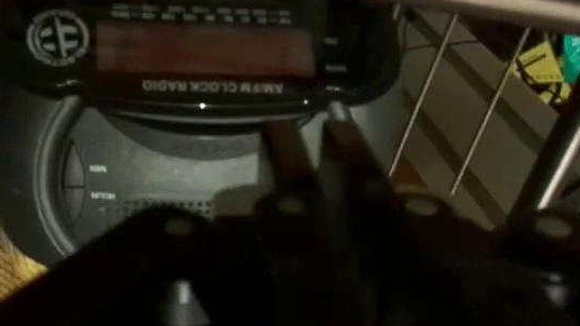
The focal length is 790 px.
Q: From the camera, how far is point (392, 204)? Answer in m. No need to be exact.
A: 0.13 m.
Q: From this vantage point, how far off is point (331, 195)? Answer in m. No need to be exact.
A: 0.15 m.
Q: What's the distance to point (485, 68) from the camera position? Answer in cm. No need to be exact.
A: 53 cm.
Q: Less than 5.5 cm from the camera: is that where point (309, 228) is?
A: No.
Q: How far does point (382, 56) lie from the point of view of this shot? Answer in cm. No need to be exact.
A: 26 cm.
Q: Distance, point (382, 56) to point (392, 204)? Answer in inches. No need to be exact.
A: 5 in.
